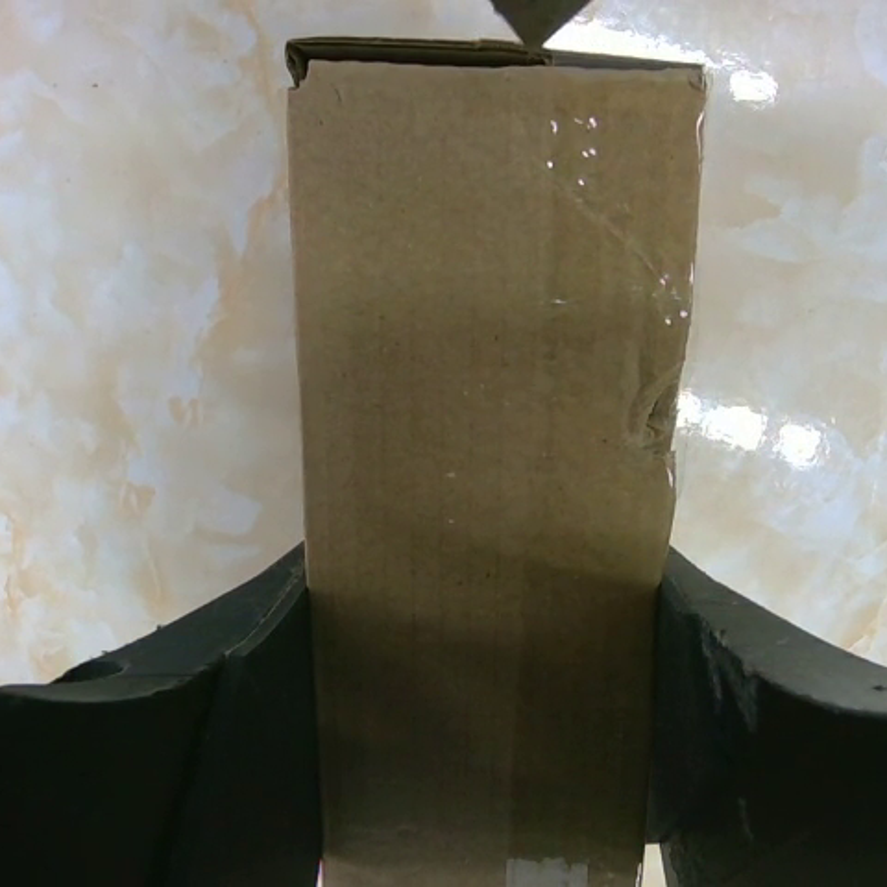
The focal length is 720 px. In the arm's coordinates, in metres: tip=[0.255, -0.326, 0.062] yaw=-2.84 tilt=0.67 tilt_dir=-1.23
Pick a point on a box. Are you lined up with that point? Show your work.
Box: at (496, 194)
Spot straight below the gripper: (483, 537)
Error right in the image ~ 0.004 m
Error up in the image ~ 0.060 m
Image right, in the arm's axes = (cos(yaw), sin(yaw)) = (cos(-2.84), sin(-2.84)) = (-0.955, -0.297)
Image up, in the arm's axes = (-sin(yaw), cos(yaw)) = (0.297, -0.955)
Move = error right * image right + error up * image up = 0.004 * (-0.955, -0.297) + 0.060 * (0.297, -0.955) = (0.014, -0.058) m
Goal = tip + move = (0.255, -0.326) + (0.014, -0.058) = (0.269, -0.384) m
Length of the move = sqrt(0.014**2 + (-0.058)**2) = 0.060 m
Lined up (within 0.02 m)? 0.060 >= 0.02, so no
